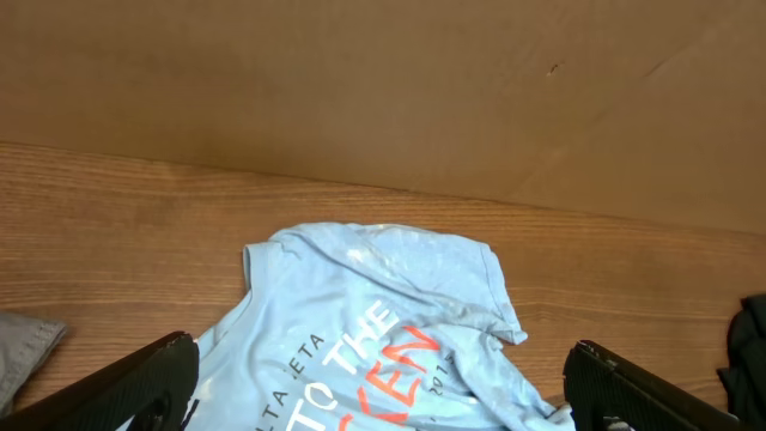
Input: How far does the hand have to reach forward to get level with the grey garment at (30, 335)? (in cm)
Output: Still 14 centimeters.
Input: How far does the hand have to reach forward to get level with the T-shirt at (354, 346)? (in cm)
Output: Still 23 centimeters.
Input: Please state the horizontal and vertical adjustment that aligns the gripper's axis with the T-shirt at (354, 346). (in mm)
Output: To center the T-shirt at (354, 346) on the tool axis, the gripper moves 32 millimeters to the left and 228 millimeters down.
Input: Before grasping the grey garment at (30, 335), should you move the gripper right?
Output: Nope
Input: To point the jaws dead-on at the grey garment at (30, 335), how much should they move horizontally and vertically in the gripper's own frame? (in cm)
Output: It's 26 centimeters to the left and 13 centimeters down in the gripper's frame.
